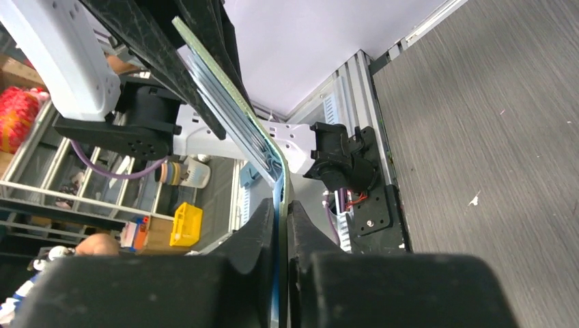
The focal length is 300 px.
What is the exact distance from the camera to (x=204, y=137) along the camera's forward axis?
38.2cm

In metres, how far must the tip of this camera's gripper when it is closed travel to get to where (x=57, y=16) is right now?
0.26

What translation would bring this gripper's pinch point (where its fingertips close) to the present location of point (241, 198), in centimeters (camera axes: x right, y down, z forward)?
(-13.5, 7.8, 76.9)

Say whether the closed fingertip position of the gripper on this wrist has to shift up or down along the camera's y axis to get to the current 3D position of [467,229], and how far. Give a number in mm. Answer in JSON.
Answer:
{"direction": "down", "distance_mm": 61}

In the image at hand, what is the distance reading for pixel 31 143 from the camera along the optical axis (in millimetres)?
3097

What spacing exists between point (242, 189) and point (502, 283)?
2.335 ft

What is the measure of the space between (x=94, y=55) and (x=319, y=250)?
12.79 inches

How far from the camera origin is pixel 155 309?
0.03 meters

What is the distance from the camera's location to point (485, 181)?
370 mm

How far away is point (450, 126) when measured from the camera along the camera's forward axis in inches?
17.05

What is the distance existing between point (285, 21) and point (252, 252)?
620 millimetres

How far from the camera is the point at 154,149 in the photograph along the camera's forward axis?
37.3cm

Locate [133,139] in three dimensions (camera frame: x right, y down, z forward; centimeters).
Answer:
(-18.5, -3.4, 35.6)

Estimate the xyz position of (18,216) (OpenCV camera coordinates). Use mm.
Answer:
(-2858, 526, 3118)

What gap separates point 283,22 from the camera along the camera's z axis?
60.7 centimetres

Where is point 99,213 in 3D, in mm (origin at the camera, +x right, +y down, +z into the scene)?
(-2188, 538, 3435)

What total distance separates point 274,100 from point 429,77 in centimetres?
41.3

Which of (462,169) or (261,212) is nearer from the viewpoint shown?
(261,212)

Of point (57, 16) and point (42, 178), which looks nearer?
point (57, 16)

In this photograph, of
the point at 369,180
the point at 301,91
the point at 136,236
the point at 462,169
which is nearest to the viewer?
the point at 462,169

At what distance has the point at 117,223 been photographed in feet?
11.90

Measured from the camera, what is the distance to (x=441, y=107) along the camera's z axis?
1.489 feet

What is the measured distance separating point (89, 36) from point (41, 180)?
375.5 cm

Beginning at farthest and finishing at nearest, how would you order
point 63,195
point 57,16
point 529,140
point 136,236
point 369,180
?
point 136,236 > point 63,195 > point 369,180 > point 529,140 > point 57,16

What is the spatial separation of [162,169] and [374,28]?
3324mm

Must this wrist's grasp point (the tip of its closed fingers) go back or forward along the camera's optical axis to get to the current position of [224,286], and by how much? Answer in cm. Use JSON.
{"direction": "back", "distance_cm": 11.1}
